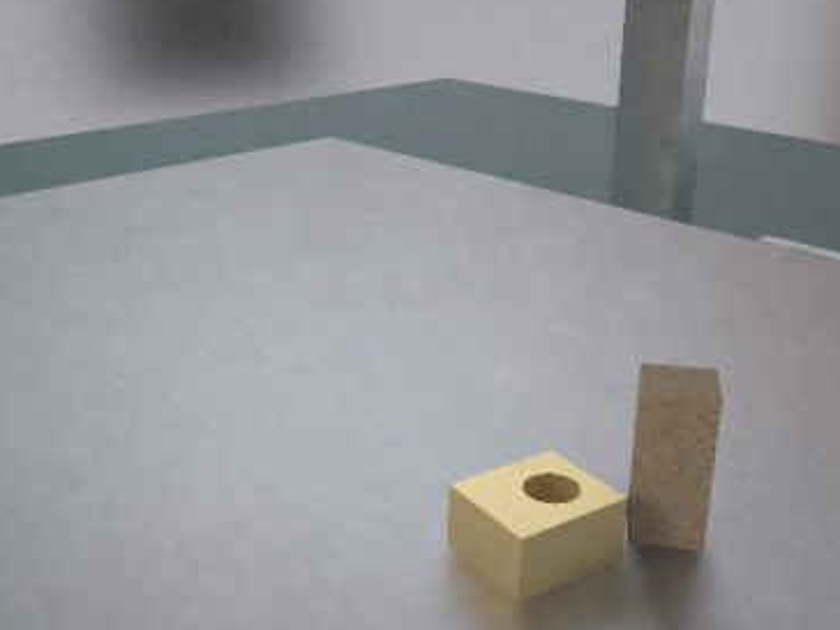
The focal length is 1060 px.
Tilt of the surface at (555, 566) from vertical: 0°
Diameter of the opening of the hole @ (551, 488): 2.7 centimetres
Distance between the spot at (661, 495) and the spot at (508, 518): 7.6 centimetres
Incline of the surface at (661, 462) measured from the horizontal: 90°
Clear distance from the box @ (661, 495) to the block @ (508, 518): 1.0 centimetres
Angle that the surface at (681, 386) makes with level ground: 2°
